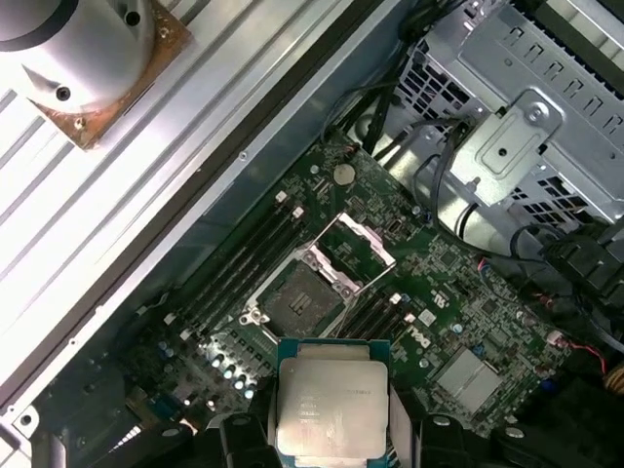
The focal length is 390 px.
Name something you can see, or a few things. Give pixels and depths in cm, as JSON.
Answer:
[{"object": "bare motherboard socket", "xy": [297, 297], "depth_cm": 35.5}]

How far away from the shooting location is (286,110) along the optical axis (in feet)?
0.686

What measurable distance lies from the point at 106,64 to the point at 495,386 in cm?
44.7

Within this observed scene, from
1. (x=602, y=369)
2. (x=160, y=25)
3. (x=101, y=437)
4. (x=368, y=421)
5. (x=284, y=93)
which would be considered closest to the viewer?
(x=368, y=421)

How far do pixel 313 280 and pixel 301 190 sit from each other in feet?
0.273

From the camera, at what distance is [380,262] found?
0.356m

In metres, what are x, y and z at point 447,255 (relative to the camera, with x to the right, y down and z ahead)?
(0.126, 0.016, 0.356)

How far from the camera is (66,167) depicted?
38.6 cm

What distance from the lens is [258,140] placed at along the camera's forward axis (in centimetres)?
20.9

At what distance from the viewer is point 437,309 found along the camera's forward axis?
0.355 metres

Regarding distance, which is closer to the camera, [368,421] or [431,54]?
[368,421]

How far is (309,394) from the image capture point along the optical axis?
14.9 cm

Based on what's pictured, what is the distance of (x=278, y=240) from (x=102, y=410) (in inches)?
7.46

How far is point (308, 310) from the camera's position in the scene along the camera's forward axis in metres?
0.353

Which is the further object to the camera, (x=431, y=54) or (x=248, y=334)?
(x=248, y=334)

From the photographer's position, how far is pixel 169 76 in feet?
1.259

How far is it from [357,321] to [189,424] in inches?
6.79

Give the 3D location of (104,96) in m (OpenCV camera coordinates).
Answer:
(-0.193, -0.134, 0.361)
